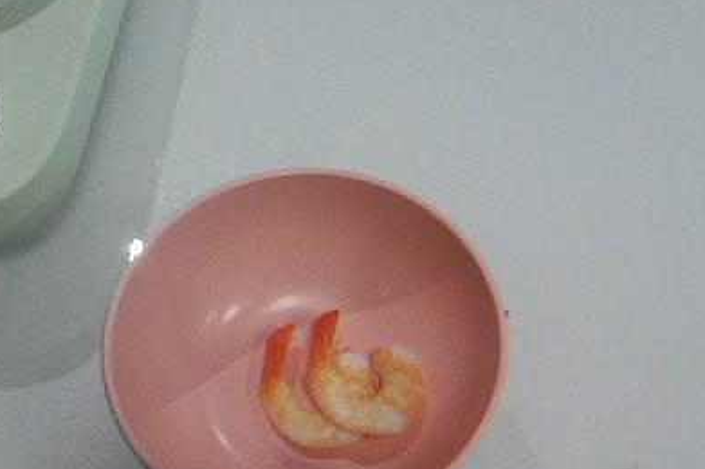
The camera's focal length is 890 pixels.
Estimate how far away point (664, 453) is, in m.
0.344
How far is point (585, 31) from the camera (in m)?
0.445
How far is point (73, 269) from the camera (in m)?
0.378
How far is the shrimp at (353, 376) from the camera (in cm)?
33.9
